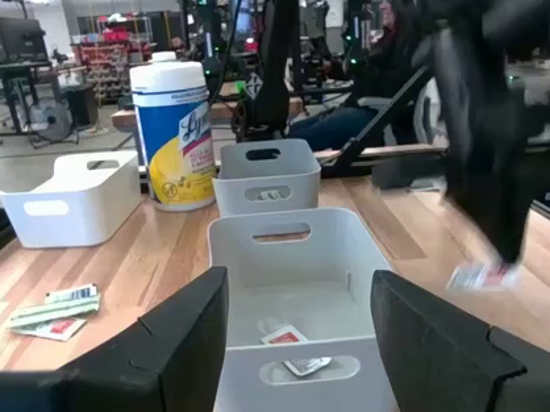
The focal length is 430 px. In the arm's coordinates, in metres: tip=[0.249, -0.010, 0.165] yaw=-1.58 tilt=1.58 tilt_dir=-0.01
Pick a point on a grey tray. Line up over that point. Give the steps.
Grey tray: at (298, 307)
Where the gripper would land: below the image
Error right in the image ≈ 0.004 m
Error up in the image ≈ 0.270 m
Image right, in the arm's axes = (cos(yaw), sin(yaw)) = (cos(-1.58), sin(-1.58)) = (-0.009, -1.000)
Image up, in the arm's axes = (-sin(yaw), cos(yaw)) = (1.000, -0.009)
Move = error right × image right + error up × image up = 0.004 × (-0.009, -1.000) + 0.270 × (1.000, -0.009) = (0.270, -0.006) m
Target = tip + move = (0.249, -0.010) + (0.270, -0.006) = (0.519, -0.016) m
Distance to move = √(0.270² + (-0.006)²) = 0.270 m
Already lined up (within 0.02 m)? 0.270 ≥ 0.02, so no
